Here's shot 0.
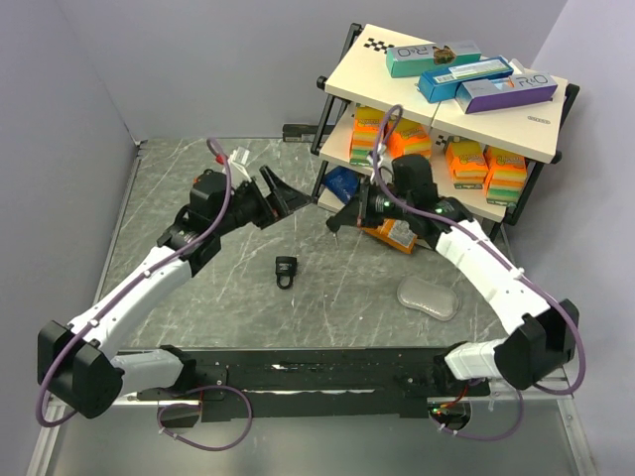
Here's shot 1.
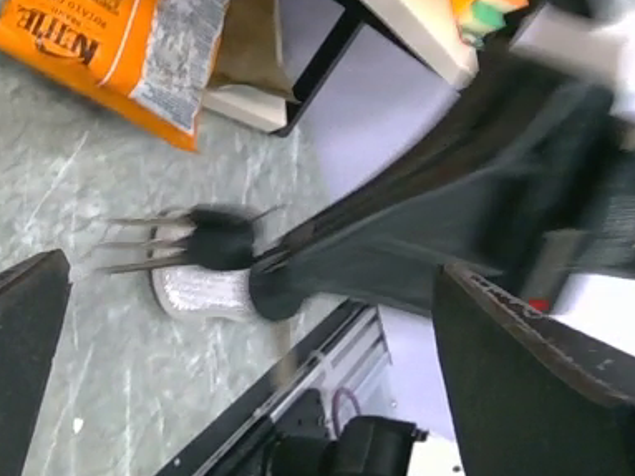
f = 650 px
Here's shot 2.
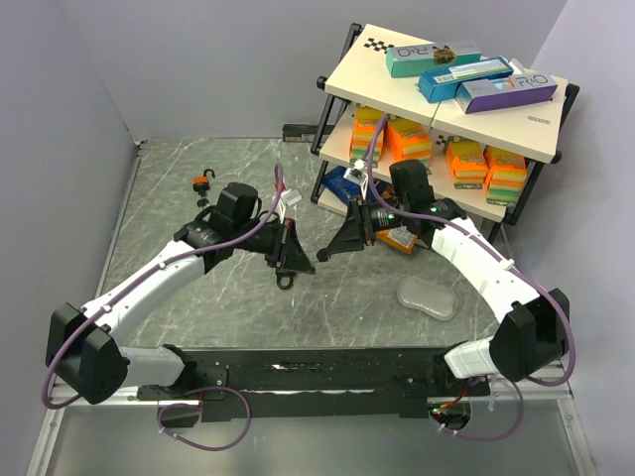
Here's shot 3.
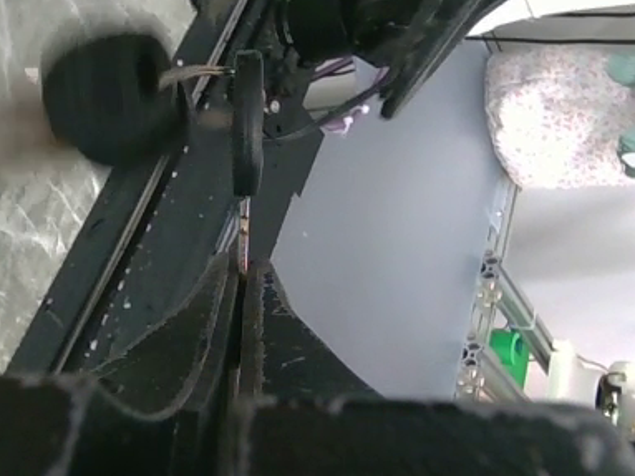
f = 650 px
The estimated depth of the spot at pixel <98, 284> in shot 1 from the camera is 47.0 centimetres.
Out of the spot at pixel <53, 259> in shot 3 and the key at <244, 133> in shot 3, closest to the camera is the key at <244, 133> in shot 3.
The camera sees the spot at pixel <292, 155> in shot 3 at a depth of 52.7 centimetres.
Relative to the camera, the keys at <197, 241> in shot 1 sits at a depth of 23.1 centimetres.
